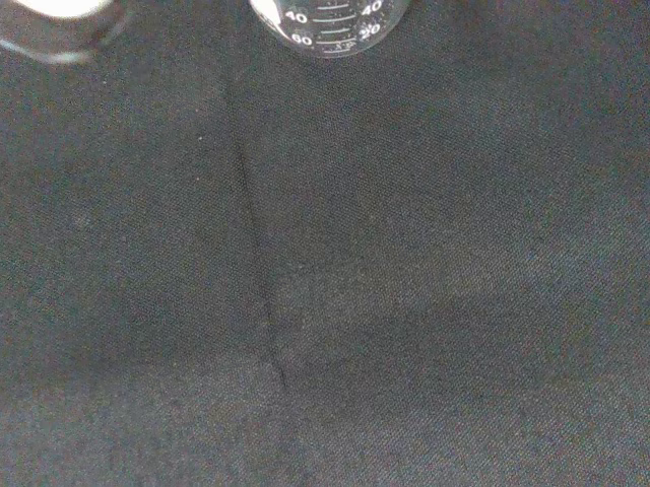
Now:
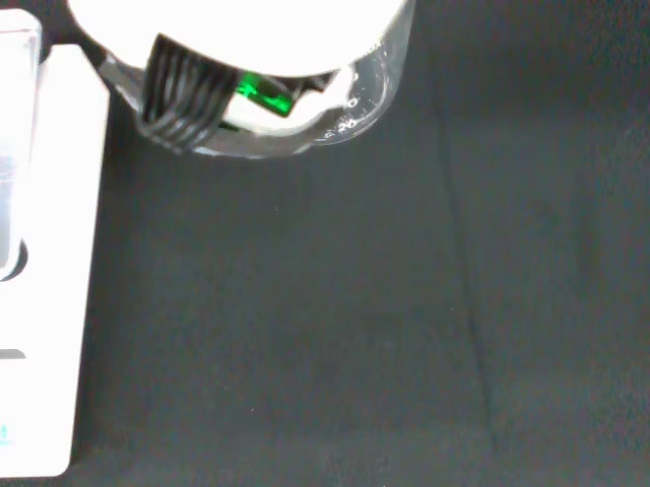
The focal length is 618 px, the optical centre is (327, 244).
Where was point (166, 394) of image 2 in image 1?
out of view
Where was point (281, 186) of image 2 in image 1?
out of view
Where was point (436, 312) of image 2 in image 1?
[179, 157]
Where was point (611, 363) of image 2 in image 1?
[509, 213]
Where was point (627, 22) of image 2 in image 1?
out of view
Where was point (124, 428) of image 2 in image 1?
out of view
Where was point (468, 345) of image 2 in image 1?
[241, 212]
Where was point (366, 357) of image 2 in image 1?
[49, 258]
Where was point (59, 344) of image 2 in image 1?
out of view
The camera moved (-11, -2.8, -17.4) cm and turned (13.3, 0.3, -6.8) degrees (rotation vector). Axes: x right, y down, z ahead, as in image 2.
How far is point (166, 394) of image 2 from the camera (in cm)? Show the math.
Match in image 1: out of view, so can't triangulate
Depth by eye: about 35.3 cm
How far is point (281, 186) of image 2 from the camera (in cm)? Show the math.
Match in image 1: out of view, so can't triangulate
Depth by eye: about 39.8 cm
